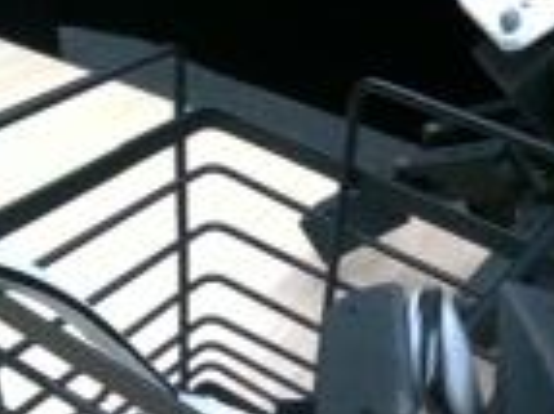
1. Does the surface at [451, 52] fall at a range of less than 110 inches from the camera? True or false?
true
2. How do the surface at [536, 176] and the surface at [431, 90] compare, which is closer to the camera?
surface at [536, 176]
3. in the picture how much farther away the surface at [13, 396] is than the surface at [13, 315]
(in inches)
6.0
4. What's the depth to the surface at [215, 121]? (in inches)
8.3
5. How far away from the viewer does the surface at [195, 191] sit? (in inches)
16.5
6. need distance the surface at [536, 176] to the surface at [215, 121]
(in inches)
4.7
